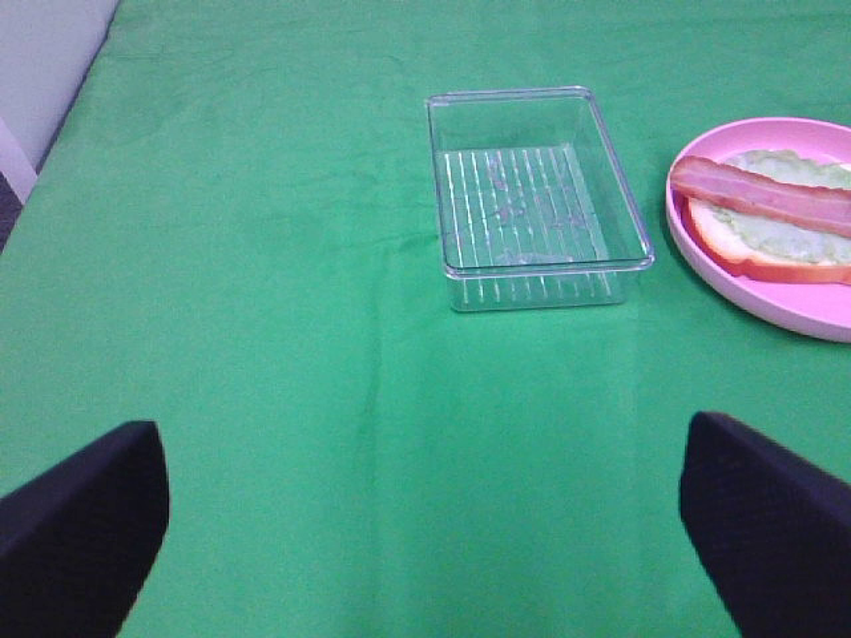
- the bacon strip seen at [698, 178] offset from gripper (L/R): right 0.208 m
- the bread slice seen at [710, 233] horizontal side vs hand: right
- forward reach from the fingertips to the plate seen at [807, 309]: 0.302 m
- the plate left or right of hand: right
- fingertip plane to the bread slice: 0.340 m
